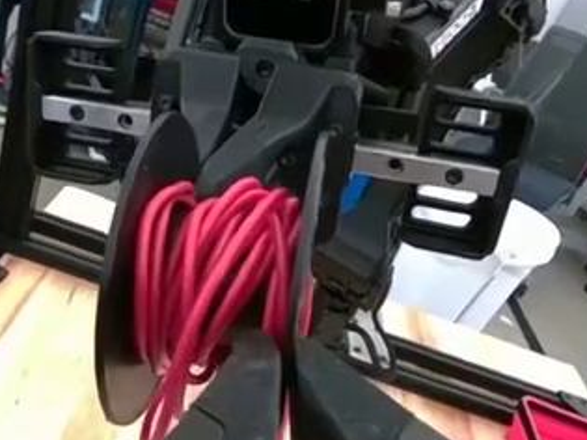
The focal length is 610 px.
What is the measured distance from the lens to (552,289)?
3.231 meters

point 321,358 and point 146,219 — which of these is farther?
point 146,219

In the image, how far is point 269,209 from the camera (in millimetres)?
127

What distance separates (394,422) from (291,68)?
0.468 ft

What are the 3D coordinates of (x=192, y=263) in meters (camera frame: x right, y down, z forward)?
(-0.021, 0.009, 0.120)

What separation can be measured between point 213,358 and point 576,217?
4.057 meters

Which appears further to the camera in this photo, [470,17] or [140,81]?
[470,17]

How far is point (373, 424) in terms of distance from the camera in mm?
70

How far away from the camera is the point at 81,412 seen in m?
0.484

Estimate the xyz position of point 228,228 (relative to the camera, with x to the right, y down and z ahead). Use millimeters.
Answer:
(-14, 2, 126)

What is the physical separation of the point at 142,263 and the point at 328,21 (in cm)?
13.8

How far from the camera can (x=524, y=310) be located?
9.475ft

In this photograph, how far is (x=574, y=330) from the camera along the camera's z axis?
114.66 inches

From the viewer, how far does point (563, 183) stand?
2855 mm

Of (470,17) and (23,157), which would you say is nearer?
(470,17)

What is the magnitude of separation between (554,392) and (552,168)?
2.351 meters

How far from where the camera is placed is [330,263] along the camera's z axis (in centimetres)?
61.7

